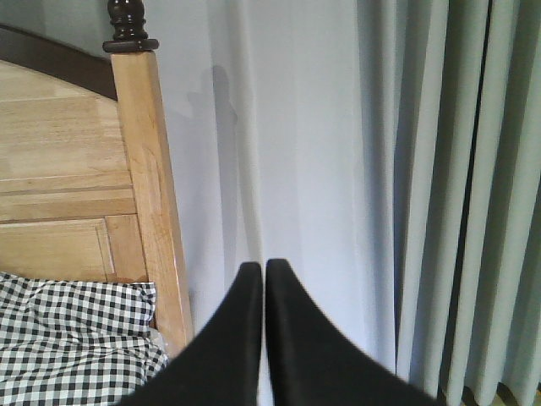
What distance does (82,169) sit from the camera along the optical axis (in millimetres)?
775

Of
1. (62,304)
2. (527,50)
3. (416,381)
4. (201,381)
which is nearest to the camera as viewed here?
(201,381)

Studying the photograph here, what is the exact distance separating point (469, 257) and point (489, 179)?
19.2 centimetres

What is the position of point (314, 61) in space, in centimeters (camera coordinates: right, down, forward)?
(10.5, -24.5, 83.4)

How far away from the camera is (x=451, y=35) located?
0.901 m

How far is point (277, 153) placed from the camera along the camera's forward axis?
855 millimetres

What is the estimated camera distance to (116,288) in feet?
2.705

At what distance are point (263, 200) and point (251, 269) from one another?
0.730 m

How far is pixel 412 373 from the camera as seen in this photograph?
46.60 inches

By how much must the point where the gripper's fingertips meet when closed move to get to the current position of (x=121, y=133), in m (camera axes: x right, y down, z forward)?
(-0.250, -0.123, 0.630)

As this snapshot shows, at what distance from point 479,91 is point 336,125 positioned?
0.329 metres

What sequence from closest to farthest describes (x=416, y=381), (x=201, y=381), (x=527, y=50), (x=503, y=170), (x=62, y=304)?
(x=201, y=381), (x=62, y=304), (x=527, y=50), (x=503, y=170), (x=416, y=381)

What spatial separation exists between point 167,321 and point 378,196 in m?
0.539

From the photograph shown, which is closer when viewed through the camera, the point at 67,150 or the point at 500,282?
the point at 67,150

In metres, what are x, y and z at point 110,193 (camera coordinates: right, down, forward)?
(-0.282, 0.015, 0.786)

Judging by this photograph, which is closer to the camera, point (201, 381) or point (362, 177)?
point (201, 381)

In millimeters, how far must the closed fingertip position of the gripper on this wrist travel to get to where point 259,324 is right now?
32

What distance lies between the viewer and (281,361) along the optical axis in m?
0.080

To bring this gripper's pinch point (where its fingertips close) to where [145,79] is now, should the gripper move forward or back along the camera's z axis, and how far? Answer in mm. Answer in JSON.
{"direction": "forward", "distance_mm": 594}

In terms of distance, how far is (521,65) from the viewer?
91.8 centimetres

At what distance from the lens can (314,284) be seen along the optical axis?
3.049 ft

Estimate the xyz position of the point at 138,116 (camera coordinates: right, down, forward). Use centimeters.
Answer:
(-21.4, -11.9, 72.9)

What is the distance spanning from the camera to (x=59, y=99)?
29.06 inches

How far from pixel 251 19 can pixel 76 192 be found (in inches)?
17.91

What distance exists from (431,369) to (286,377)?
1.247 metres

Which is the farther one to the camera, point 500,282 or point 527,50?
point 500,282

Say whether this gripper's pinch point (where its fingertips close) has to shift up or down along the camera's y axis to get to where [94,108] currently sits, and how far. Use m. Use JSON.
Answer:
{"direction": "up", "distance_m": 0.164}
